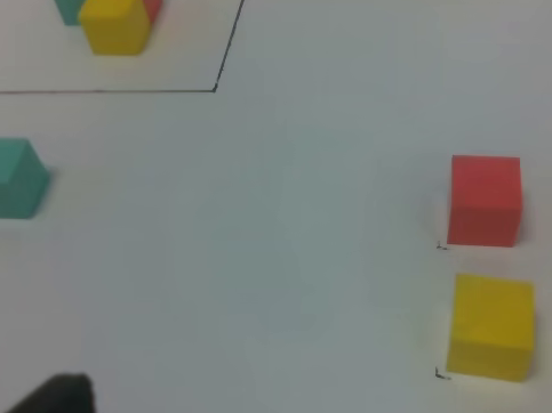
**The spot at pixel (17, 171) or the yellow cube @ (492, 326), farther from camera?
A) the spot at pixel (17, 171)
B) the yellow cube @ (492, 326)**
A)

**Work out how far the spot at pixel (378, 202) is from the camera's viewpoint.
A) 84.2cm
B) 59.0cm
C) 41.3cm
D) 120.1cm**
C)

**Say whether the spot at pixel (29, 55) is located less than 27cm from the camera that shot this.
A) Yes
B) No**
B)

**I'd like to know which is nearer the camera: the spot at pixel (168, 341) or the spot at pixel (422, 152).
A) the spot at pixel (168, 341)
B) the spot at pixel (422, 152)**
A)

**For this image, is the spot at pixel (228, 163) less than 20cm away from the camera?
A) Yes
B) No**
B)

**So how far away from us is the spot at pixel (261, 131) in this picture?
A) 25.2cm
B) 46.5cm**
B)

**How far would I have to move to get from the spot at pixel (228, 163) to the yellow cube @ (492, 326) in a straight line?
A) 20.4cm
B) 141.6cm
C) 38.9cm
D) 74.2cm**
A)

